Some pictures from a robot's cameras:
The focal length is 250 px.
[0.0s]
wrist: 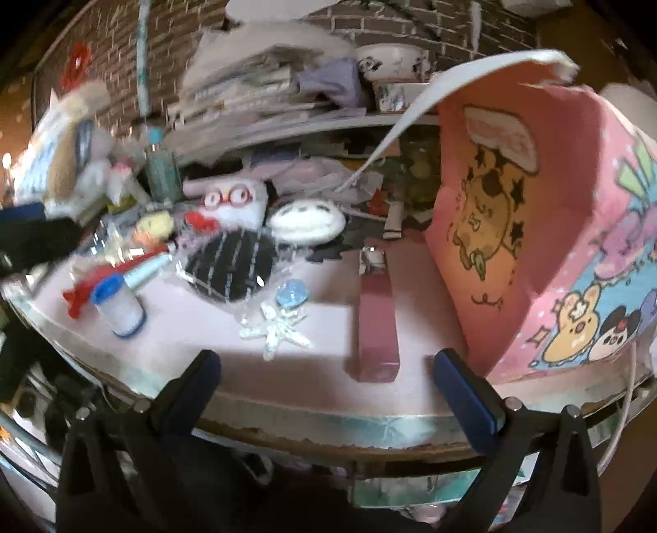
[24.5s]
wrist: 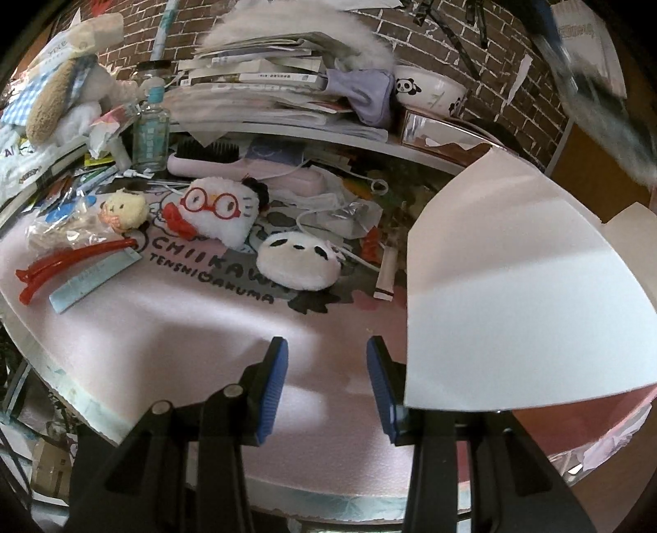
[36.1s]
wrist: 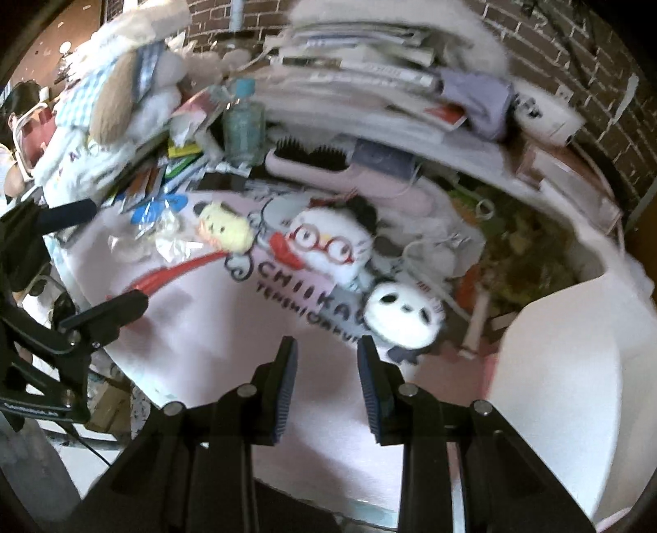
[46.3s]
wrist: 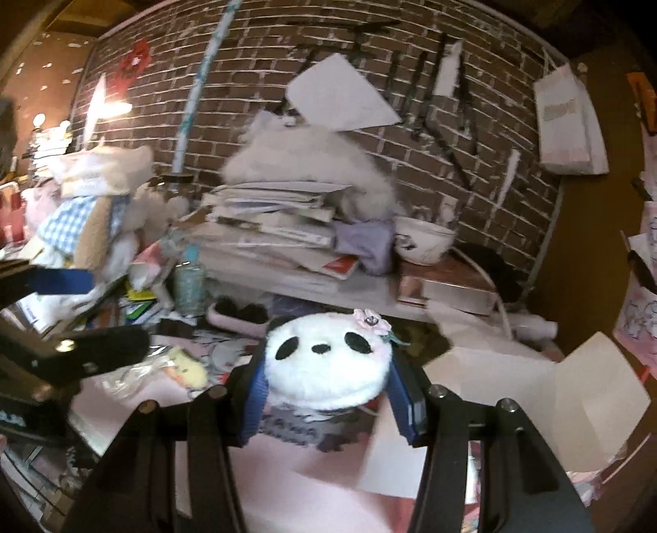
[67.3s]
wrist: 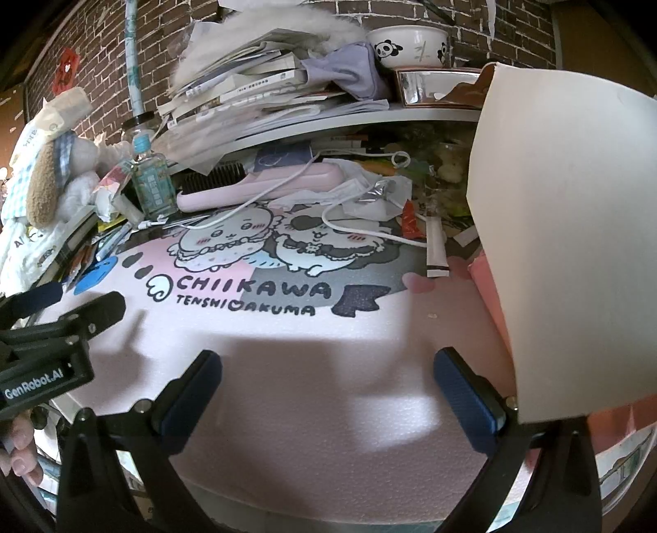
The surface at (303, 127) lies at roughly 23.5 cm from the camera.
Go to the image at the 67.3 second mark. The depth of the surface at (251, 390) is 11.0 cm.
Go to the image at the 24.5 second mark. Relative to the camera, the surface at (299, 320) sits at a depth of 15.8 cm.
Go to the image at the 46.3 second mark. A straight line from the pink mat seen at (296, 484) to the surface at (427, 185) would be 67.9 cm long.
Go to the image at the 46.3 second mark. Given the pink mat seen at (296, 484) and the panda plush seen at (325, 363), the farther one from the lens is the pink mat.
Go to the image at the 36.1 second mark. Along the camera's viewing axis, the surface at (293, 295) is 19.8 cm out.
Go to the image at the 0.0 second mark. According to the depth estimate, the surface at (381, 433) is 9.0 cm from the camera.
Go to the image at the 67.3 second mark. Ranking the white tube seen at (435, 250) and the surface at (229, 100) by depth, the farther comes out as the surface at (229, 100).
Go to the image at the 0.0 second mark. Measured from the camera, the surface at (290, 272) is 17.3 cm away.
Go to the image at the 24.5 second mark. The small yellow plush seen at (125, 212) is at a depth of 14.9 cm.
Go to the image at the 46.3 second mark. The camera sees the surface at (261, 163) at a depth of 45.2 cm.
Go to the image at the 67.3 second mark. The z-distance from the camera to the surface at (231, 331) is 13.8 cm.
